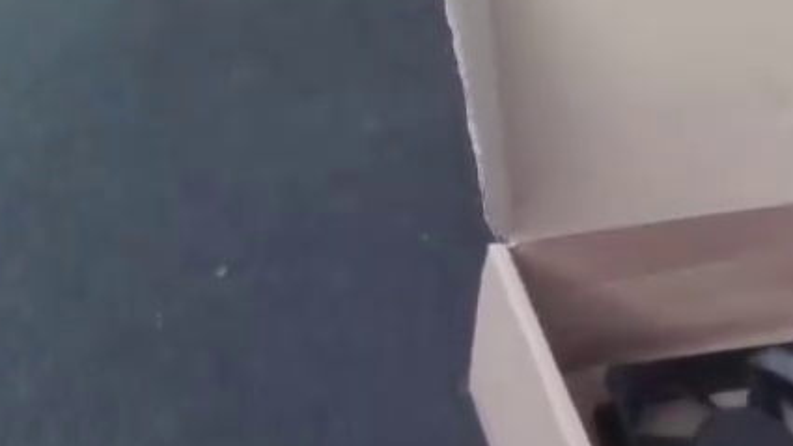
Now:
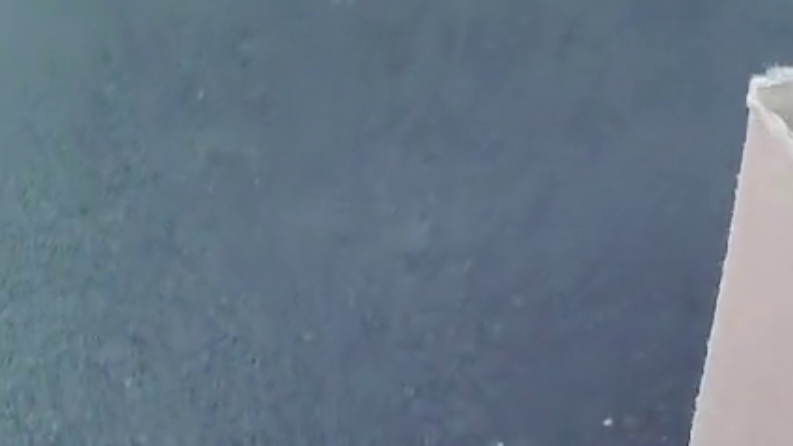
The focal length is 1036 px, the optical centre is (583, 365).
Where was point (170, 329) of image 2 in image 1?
[209, 173]
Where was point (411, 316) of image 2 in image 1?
[371, 165]
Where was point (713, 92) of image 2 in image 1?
hidden
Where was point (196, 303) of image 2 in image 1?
[227, 158]
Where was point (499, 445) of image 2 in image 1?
[426, 235]
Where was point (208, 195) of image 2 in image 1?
[236, 99]
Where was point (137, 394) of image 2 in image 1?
[184, 208]
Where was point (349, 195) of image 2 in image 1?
[332, 99]
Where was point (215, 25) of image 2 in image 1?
[240, 4]
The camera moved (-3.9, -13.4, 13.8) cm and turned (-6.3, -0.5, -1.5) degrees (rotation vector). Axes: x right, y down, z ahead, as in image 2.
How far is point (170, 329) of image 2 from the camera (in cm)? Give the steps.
In image 1: (209, 173)
Lens distortion: too large to triangulate
Estimated depth ≈ 30.7 cm
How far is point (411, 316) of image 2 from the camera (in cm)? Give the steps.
In image 1: (371, 165)
Lens distortion: too large to triangulate
Estimated depth ≈ 32.8 cm
